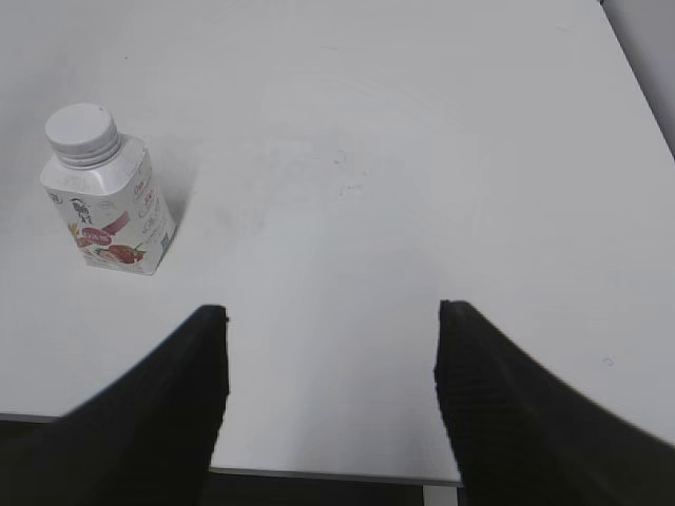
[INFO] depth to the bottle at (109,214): 32.5cm.
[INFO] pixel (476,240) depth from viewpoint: 42.1cm.
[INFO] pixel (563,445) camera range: 6.7cm.
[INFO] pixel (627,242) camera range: 42.6cm.
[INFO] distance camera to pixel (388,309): 38.1cm.
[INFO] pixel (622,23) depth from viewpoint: 63.1cm.
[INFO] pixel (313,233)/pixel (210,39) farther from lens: Pixel (210,39).
